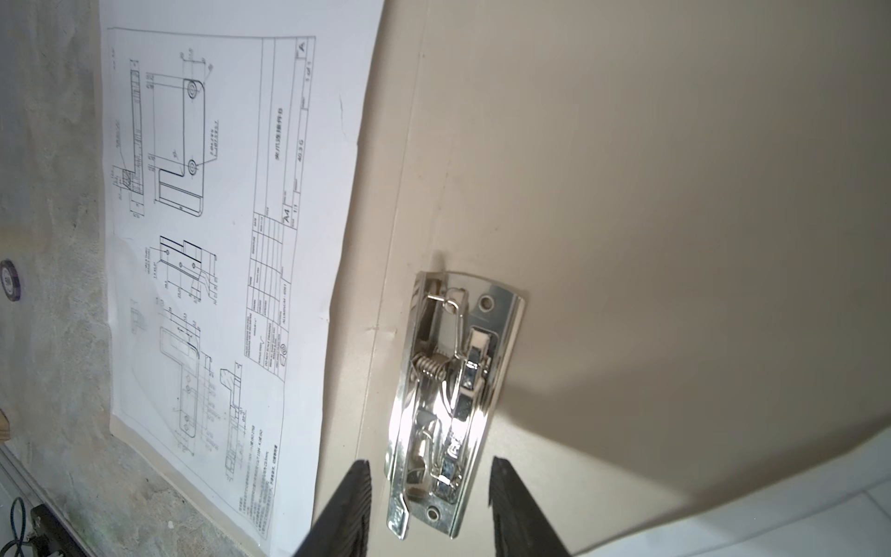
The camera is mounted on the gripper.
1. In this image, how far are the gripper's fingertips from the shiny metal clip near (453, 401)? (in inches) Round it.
1 in
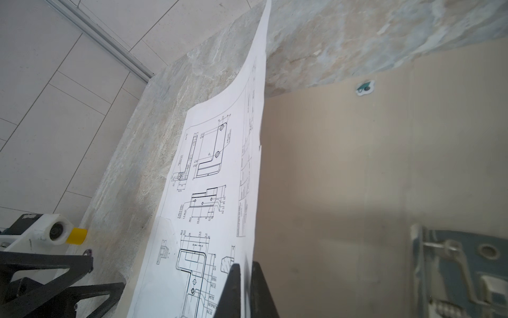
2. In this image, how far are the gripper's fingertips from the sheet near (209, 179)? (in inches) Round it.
5 in
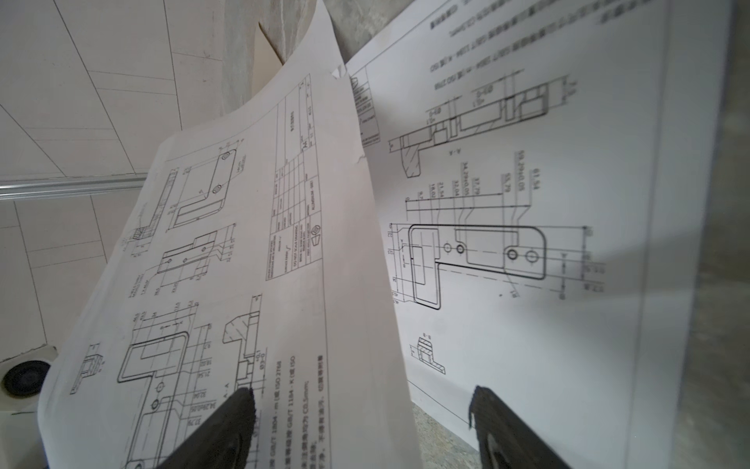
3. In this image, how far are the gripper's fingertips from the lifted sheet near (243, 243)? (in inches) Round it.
4 in
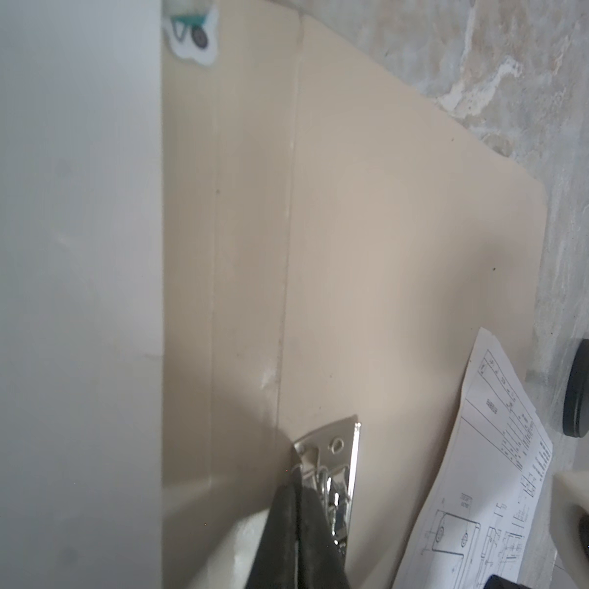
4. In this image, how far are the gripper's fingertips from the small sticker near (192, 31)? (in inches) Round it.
4 in
